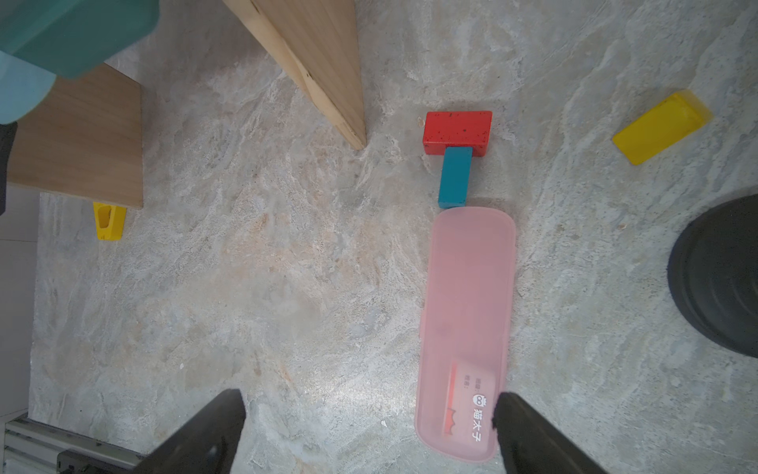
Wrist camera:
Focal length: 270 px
Comparing the yellow block seen at (680, 114) with the red block seen at (451, 129), the fingertips are nearer to the red block.
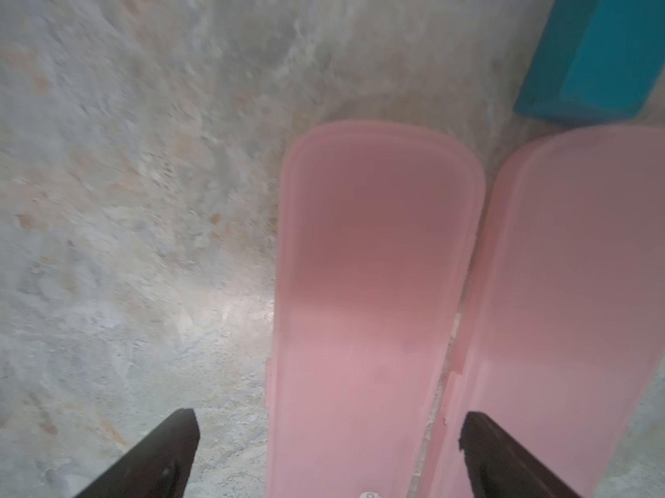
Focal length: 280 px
Comparing the pink case seen at (382, 189) with the blue block, the fingertips are nearer to the pink case.
